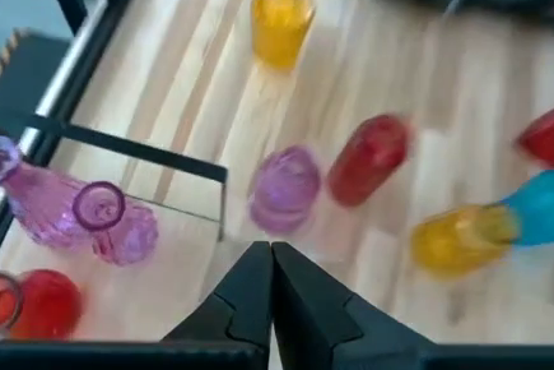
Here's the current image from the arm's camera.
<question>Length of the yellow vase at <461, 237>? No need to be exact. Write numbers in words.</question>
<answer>Eleven centimetres.</answer>
